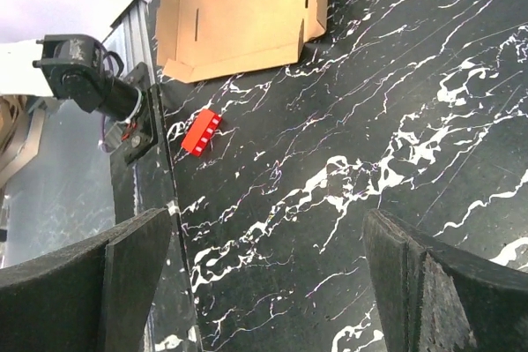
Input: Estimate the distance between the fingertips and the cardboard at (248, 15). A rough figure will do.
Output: 15 in
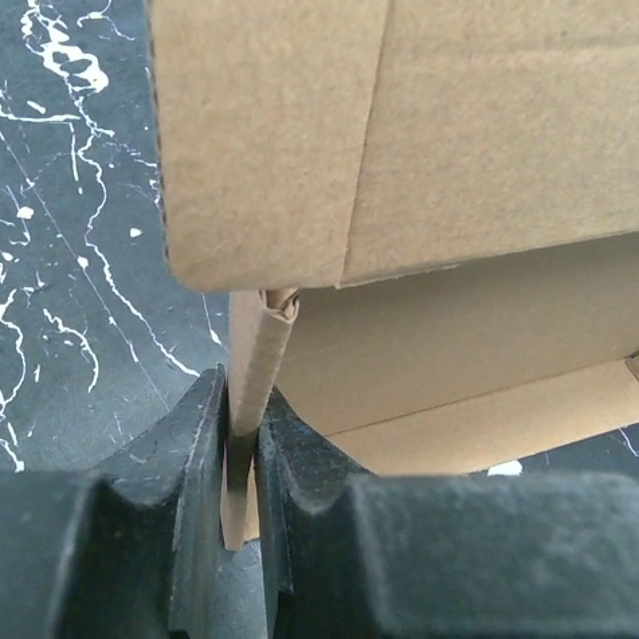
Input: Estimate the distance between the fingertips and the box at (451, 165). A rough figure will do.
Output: 4 in
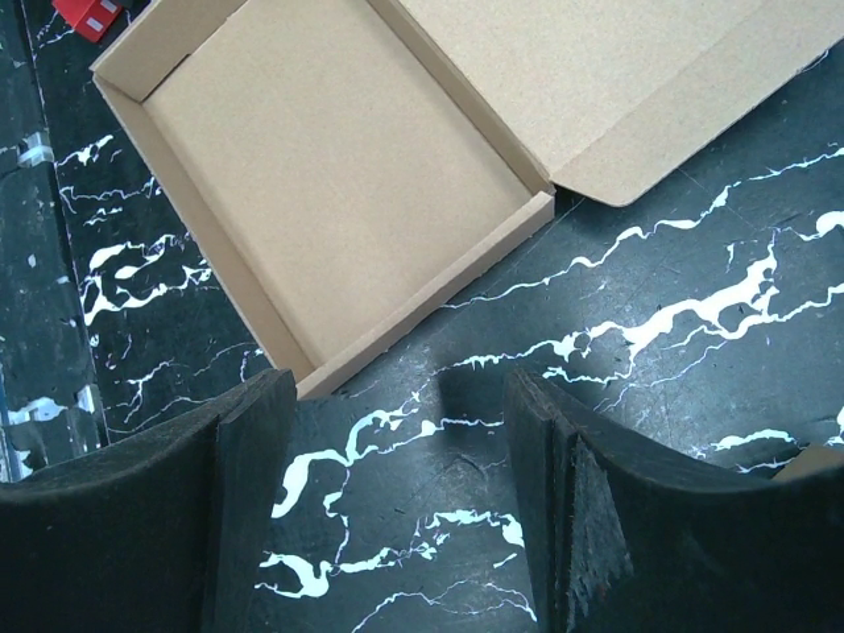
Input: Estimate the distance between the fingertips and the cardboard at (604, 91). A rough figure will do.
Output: 5 in
